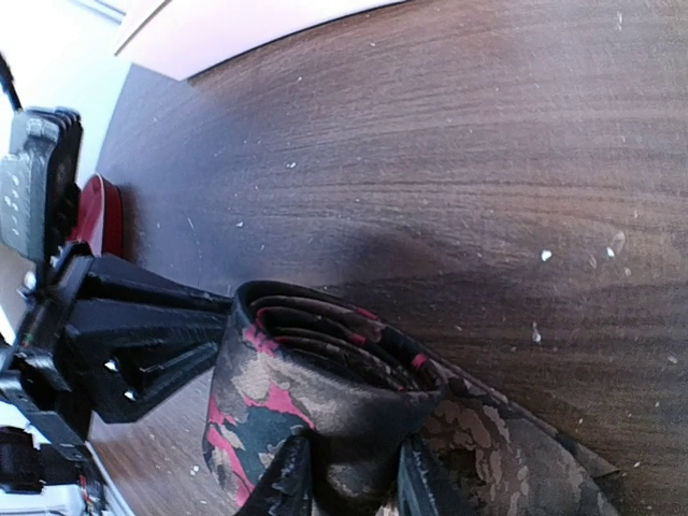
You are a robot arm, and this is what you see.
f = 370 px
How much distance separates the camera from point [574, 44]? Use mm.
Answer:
106 millimetres.
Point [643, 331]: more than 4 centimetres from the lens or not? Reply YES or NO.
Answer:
YES.
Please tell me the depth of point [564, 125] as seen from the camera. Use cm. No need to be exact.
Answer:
11 centimetres.
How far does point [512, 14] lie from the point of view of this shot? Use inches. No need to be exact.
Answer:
5 inches.
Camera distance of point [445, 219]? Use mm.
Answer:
130 millimetres.
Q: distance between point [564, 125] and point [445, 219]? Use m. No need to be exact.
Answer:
0.06 metres.
